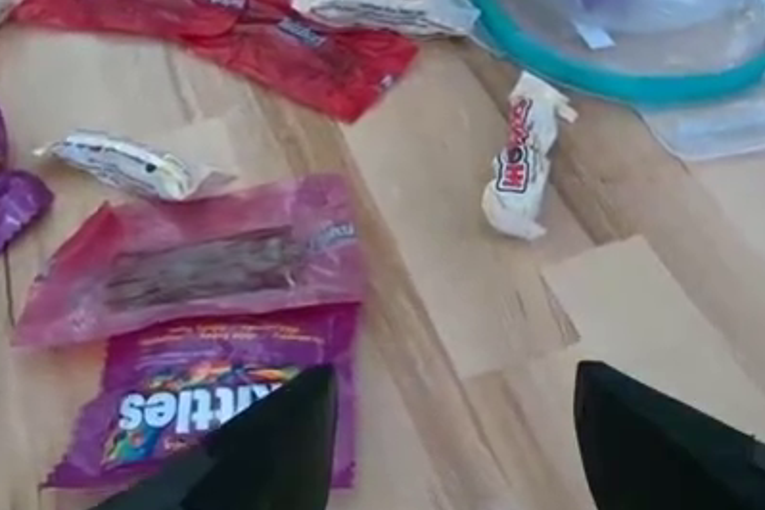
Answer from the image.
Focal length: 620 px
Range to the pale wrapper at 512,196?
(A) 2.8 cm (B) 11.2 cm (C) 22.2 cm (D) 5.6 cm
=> C
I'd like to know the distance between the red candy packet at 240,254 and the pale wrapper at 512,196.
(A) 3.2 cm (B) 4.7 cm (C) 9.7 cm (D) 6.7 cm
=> C
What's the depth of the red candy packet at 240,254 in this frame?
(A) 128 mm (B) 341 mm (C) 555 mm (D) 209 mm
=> D
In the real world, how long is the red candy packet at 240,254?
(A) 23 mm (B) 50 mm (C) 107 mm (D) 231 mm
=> C
